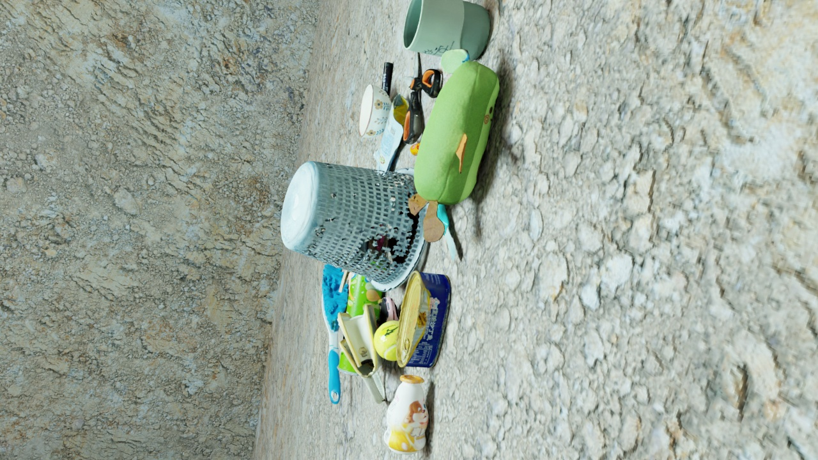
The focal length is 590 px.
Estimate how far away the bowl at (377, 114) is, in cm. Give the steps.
Opposite edges: (380, 87), (366, 137)
Real size across the view ≈ 11.2 cm
Size in the image = √((380 − 366)² + (137 − 87)²) = 52 px
Depth = focal length × real size / size in the image = 590 × 11.2 / 52 = 127.1 cm
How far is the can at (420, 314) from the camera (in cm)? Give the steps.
Opposite edges: (430, 273), (416, 366)
Real size across the view ≈ 14.1 cm
Size in the image = √((430 − 416)² + (366 − 273)²) = 94 px
Depth = focal length × real size / size in the image = 590 × 14.1 / 94 = 88.5 cm
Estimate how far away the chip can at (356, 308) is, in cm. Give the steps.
Opposite edges: (353, 272), (351, 373)
Real size across the view ≈ 20.3 cm
Size in the image = √((353 − 351)² + (373 − 272)²) = 101 px
Depth = focal length × real size / size in the image = 590 × 20.3 / 101 = 118.6 cm
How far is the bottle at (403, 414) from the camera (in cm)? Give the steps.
Opposite edges: (411, 374), (402, 453)
Real size across the view ≈ 11.7 cm
Size in the image = √((411 − 402)² + (453 − 374)²) = 80 px
Depth = focal length × real size / size in the image = 590 × 11.7 / 80 = 86.3 cm
